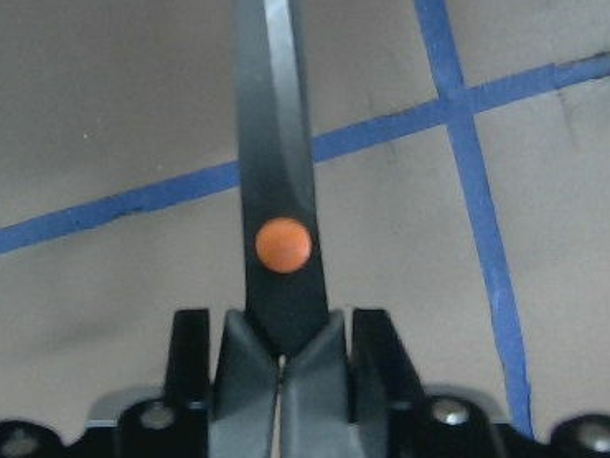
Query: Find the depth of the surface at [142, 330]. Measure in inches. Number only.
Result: 11.5
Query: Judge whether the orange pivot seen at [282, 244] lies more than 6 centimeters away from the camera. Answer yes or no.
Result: Yes
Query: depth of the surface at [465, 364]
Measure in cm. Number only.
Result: 31.1
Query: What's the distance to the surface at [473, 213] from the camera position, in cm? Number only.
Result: 29.4
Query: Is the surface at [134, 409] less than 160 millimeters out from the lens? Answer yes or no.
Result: Yes
